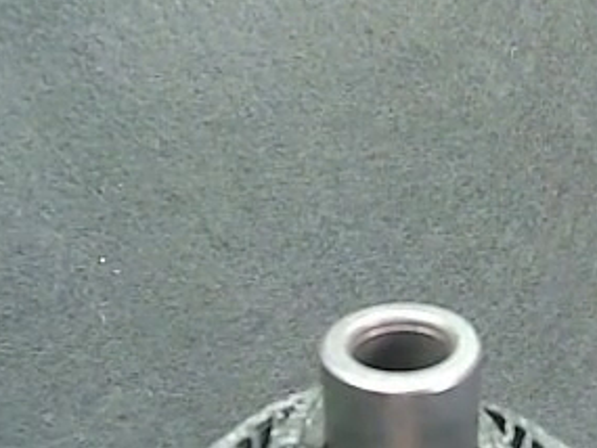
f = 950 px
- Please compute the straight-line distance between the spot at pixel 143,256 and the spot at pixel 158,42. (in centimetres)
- approx 5.9 cm
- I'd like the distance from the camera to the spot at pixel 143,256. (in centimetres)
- I'd estimate 24.1 cm.
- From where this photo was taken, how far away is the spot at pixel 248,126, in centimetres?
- I'd estimate 26.0 cm.
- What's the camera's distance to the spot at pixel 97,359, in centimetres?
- It's 22.9 cm away.
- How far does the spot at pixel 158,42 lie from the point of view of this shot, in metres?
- Looks like 0.262 m.
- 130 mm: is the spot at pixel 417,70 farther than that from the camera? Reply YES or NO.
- YES
